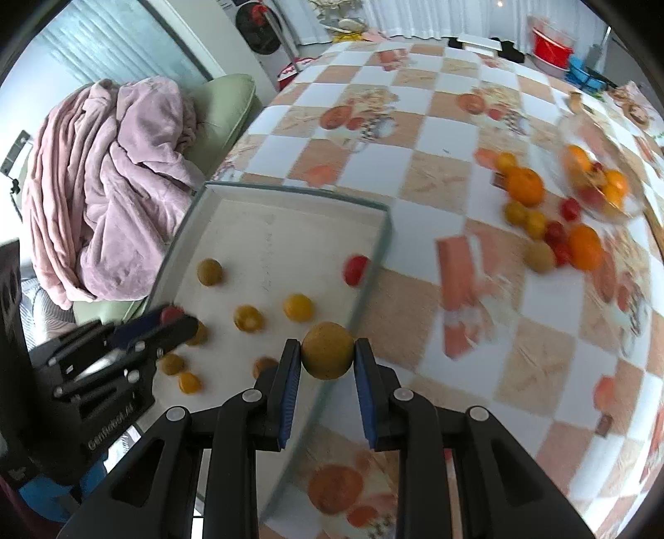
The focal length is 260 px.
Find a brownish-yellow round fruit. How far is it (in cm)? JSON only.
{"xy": [328, 343], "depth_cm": 11.2}
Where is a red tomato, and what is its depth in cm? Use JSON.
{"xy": [353, 268], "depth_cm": 18.0}
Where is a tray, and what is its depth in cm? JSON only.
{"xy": [277, 242], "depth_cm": 22.7}
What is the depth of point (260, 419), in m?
0.07
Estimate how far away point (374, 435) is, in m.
0.06
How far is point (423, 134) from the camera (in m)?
0.22
